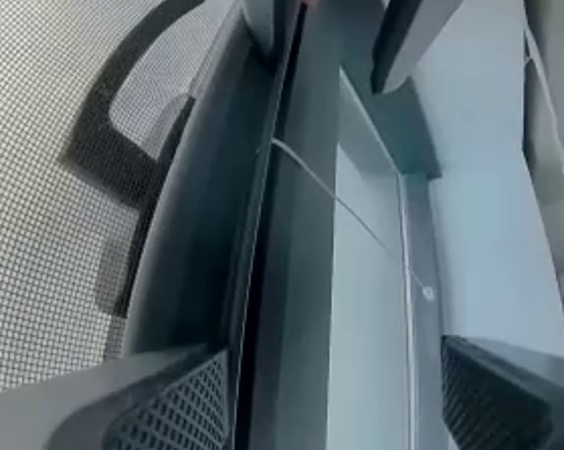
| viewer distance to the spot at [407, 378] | 63.7 centimeters. |
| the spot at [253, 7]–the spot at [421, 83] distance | 57.9 centimeters. |
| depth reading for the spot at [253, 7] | 12.8 centimeters. |
